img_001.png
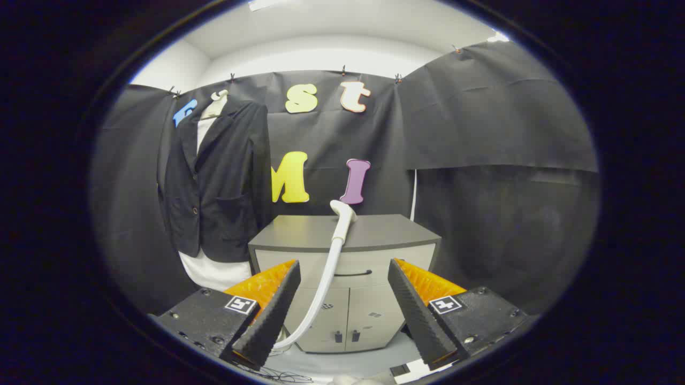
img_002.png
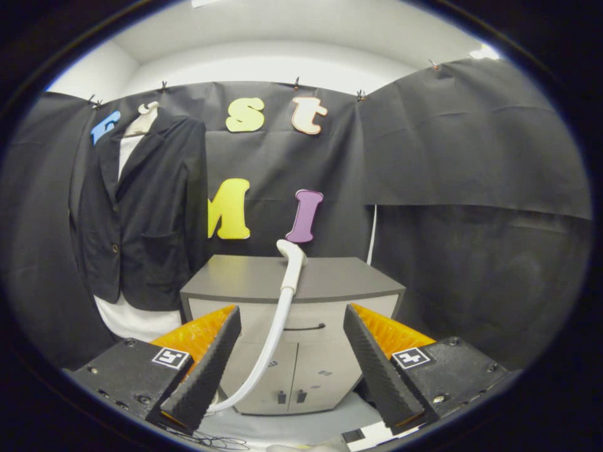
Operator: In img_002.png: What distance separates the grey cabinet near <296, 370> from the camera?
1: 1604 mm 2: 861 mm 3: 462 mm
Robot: 3
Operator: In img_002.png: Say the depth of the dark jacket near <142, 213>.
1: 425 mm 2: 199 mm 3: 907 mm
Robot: 1
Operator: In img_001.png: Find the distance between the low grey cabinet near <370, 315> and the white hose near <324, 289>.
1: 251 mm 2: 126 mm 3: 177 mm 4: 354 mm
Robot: 4
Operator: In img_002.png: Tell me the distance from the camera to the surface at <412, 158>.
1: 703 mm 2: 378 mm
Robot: 1
